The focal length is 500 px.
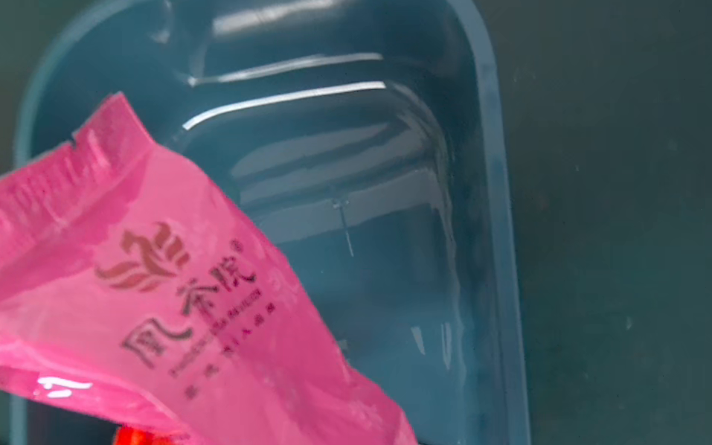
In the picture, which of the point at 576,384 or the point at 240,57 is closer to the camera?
the point at 576,384

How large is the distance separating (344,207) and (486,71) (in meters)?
0.087

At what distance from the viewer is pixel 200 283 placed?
88 mm

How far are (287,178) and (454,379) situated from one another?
11.0cm

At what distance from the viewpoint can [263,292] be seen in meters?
0.096

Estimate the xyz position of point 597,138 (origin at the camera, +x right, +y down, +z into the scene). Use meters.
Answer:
(0.096, -0.030, 0.215)

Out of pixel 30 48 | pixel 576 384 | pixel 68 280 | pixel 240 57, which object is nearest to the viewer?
pixel 68 280

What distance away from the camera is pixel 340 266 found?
0.219 metres

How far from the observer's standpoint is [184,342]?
8.1cm

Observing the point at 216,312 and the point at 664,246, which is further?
the point at 664,246

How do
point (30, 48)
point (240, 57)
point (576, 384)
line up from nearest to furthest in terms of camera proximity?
point (576, 384), point (240, 57), point (30, 48)

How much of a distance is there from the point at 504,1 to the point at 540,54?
0.028 meters

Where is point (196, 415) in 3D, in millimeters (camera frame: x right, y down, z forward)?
(-26, 29, 75)

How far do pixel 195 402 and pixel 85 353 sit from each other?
0.018 meters

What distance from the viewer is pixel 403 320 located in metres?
0.209

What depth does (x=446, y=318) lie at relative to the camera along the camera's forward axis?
20.6 centimetres

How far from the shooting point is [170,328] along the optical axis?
0.265 ft

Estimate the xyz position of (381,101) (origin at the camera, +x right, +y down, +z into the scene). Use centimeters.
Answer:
(1.0, -4.7, 23.1)

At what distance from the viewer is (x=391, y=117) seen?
229 millimetres

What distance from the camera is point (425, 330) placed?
0.678 ft

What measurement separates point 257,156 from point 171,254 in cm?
15.2

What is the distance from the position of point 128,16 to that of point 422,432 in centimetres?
18.7
